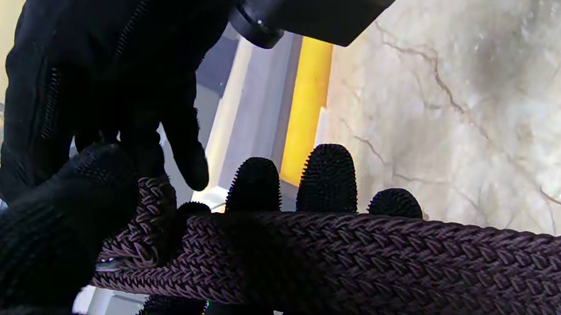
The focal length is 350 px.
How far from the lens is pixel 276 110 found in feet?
1.868

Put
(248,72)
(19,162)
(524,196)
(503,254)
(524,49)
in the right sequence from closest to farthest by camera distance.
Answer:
(503,254), (19,162), (524,196), (524,49), (248,72)

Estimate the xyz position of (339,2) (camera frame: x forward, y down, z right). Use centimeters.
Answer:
(8.5, -3.4, 1.3)

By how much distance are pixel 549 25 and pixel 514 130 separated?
7.0 centimetres

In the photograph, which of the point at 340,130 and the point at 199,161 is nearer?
the point at 199,161

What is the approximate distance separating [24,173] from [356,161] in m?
0.390

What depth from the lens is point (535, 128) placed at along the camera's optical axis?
242 mm

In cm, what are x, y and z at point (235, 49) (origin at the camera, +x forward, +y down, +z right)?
(57.8, -17.3, -7.5)

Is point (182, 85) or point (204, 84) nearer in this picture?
point (182, 85)

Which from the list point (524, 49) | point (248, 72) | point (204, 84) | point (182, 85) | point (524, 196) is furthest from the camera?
point (248, 72)

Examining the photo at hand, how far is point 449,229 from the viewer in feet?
0.315

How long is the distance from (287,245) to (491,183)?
211 millimetres

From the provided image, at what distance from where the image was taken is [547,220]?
0.706 ft

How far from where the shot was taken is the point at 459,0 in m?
0.362

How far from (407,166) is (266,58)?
13.17 inches

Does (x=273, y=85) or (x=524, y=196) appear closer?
(x=524, y=196)

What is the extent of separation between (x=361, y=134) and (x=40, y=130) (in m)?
0.406

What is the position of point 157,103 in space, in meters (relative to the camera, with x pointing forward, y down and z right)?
(0.185, -0.029, -0.067)

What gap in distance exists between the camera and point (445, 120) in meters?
0.325

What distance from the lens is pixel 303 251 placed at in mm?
98

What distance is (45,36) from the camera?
0.347 ft

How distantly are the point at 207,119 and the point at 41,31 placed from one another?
0.396 metres

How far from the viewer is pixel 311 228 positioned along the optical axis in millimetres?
99
